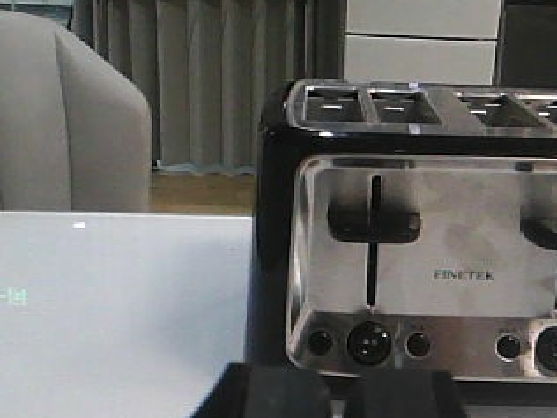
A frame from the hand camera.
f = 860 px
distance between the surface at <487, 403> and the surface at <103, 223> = 50cm
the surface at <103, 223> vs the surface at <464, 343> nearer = The surface at <464, 343>
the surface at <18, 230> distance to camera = 89cm
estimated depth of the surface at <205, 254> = 82cm
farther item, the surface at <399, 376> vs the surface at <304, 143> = The surface at <304, 143>
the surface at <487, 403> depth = 53cm
